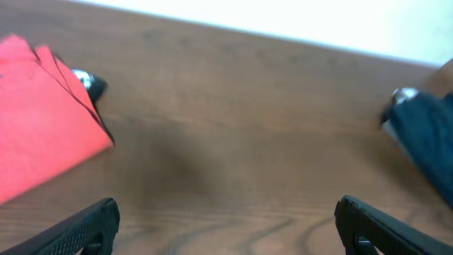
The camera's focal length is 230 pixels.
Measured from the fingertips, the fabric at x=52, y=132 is 330 millimeters away.
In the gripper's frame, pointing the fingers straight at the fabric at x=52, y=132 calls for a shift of 244 millimeters to the left and 72 millimeters down.
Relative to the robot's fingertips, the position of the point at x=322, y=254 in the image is lower.
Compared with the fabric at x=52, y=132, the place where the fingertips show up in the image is lower.
